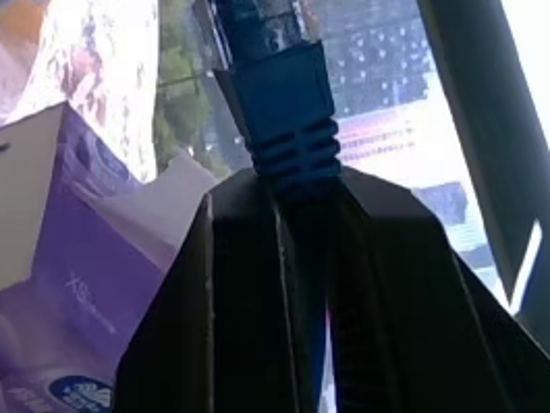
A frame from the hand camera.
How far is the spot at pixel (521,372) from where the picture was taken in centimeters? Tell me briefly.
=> The camera is 6.8 cm from the spot at pixel (521,372).
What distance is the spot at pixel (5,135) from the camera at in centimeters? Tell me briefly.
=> Estimated at 27.4 cm.
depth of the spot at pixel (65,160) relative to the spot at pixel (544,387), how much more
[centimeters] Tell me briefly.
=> 18.1 cm.
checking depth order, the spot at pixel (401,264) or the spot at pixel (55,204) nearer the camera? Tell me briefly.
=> The spot at pixel (401,264), by the look of it.
